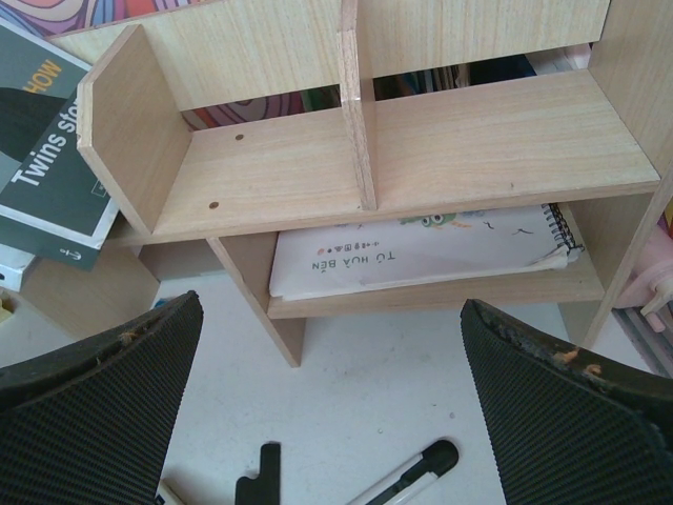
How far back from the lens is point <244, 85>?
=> Estimated at 14.9 in.
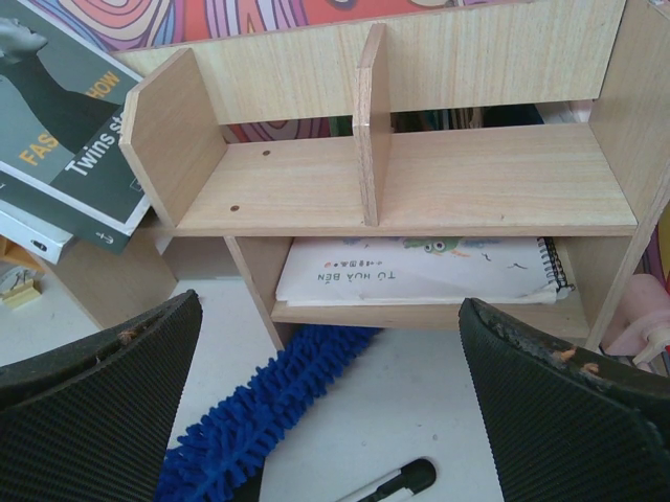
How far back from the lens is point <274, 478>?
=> Estimated at 17.5 in.
